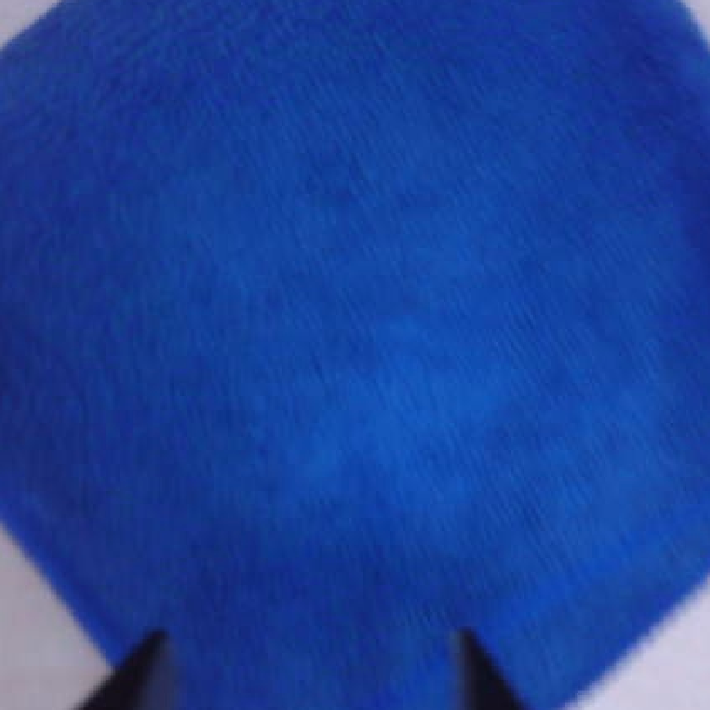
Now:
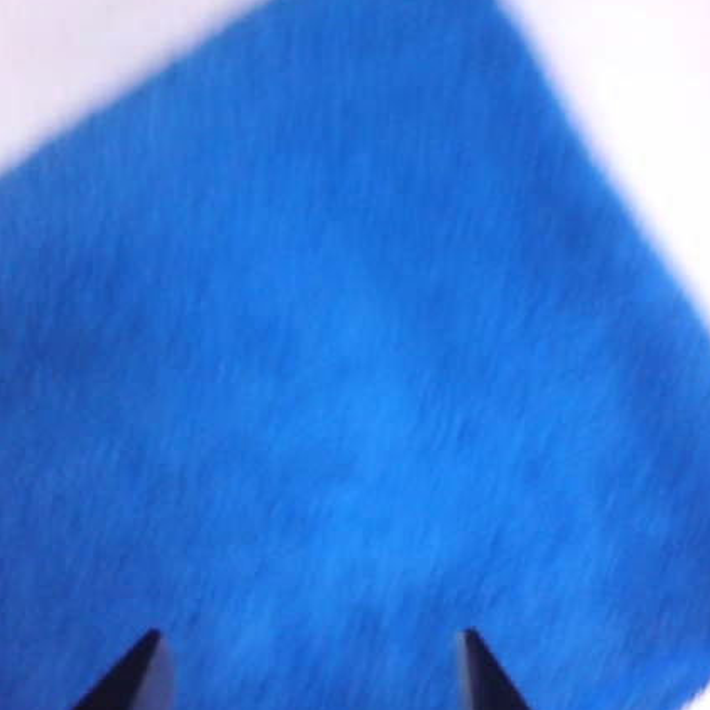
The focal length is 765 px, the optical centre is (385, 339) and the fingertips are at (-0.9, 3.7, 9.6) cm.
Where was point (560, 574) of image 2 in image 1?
[621, 412]
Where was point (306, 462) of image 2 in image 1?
[366, 300]
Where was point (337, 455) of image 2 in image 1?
[397, 292]
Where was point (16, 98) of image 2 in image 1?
out of view
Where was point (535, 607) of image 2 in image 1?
[595, 444]
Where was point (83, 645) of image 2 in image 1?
[161, 467]
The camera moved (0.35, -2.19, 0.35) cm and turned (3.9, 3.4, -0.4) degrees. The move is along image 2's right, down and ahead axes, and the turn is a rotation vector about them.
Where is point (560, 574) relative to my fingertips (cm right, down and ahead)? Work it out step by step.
In image 1: (621, 412)
Lens distortion: small
Corrected for the turn = (621, 412) rotated by (-3.9, -3.4, 0.4) degrees = (573, 465)
Shift in y = 465 - 574 = -109 px
Pixels from centre = 465 - 339 = 126 px
Depth = (focal length * move down - pixels from centre * move ahead) / shift = (765 * (-2.19) - 126 * 0.35) / (-109) = (-1675.35 - 44.1) / (-109) = -1719.45 / (-109) = 15.8 cm
Right of the camera = (x - centre x) * depth / focal length = (560 - 385) * 15.8 / 765 = 3.6 cm
Down from the camera = (y - centre y) * depth / focal length = (574 - 339) * 15.8 / 765 = 4.9 cm
Offset = (right, down, depth) - fingertips = (3.6, 4.9, 15.8) - (-0.9, 3.7, 9.6) = (4.5, 1.2, 6.2) cm
Would the fingertips close on that exact spot? no
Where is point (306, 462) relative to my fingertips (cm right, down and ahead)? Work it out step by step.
In image 1: (366, 300)
Lens distortion: small
Corrected for the turn = (366, 300) rotated by (-3.9, -3.4, 0.4) degrees = (321, 352)
Shift in y = 352 - 462 = -110 px
Pixels from centre = 352 - 339 = 13 px
Depth = (focal length * move down - pixels from centre * move ahead) / shift = (765 * (-2.19) - 13 * 0.35) / (-110) = (-1675.35 - 4.55) / (-110) = -1679.9 / (-110) = 15.3 cm
Right of the camera = (x - centre x) * depth / focal length = (306 - 385) * 15.3 / 765 = -1.6 cm
Down from the camera = (y - centre y) * depth / focal length = (462 - 339) * 15.3 / 765 = 2.5 cm
Offset = (right, down, depth) - fingertips = (-1.6, 2.5, 15.3) - (-0.9, 3.7, 9.6) = (-0.7, -1.2, 5.7) cm
Would the fingertips close on that exact spot? no
